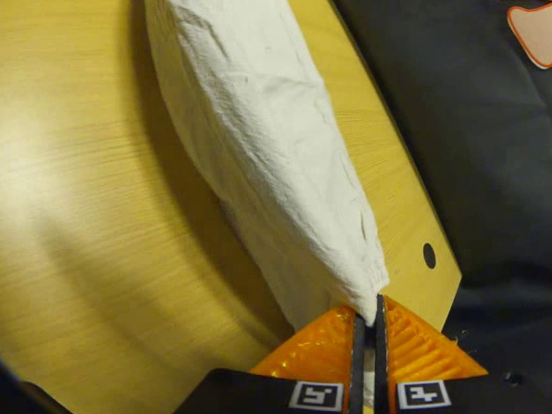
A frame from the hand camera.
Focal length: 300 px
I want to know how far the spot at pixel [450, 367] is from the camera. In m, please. 0.072m
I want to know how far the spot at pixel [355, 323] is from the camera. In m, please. 0.116m
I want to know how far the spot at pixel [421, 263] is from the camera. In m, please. 0.482m
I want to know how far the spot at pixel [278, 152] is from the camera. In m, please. 0.129m
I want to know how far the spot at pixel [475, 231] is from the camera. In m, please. 0.548m
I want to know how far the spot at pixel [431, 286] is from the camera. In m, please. 0.483m
